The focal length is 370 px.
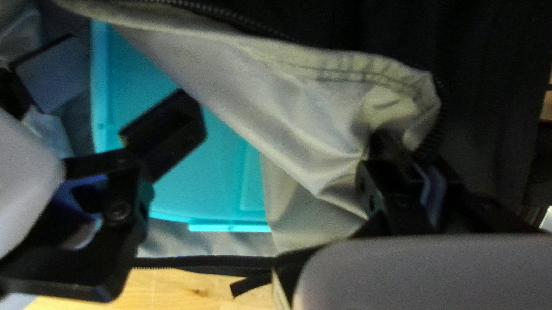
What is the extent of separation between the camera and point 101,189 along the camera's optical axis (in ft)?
0.455

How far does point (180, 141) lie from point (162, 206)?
0.293 ft

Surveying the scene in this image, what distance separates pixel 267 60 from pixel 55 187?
0.293ft

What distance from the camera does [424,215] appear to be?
4.39 inches

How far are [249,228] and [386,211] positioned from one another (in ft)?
0.483

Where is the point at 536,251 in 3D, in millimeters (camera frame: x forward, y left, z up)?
(81, -54, -20)

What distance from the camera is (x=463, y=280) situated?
0.073m

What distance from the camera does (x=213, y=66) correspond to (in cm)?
14.8

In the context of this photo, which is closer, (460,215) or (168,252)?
(460,215)

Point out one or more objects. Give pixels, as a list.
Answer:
- zipper [231, 14]

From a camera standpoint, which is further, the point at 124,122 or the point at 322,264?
the point at 124,122

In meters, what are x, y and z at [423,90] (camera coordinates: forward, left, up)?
(0.142, -0.055, 0.024)

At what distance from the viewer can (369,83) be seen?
0.142m

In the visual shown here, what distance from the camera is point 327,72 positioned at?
140 mm

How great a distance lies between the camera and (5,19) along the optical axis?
0.661 ft

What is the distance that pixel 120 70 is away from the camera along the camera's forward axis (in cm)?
21.0

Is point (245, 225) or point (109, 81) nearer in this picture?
point (109, 81)

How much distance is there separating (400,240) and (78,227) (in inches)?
4.66
